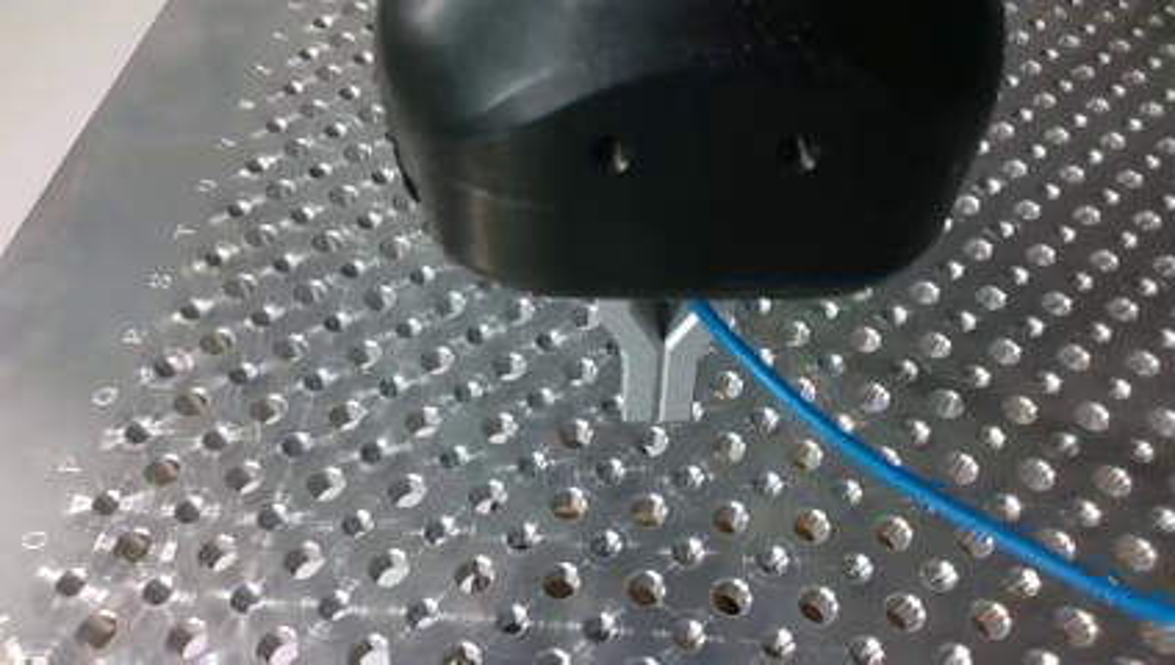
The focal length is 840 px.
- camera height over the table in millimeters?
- It's 192 mm up.
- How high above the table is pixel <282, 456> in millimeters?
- Its height is 0 mm.
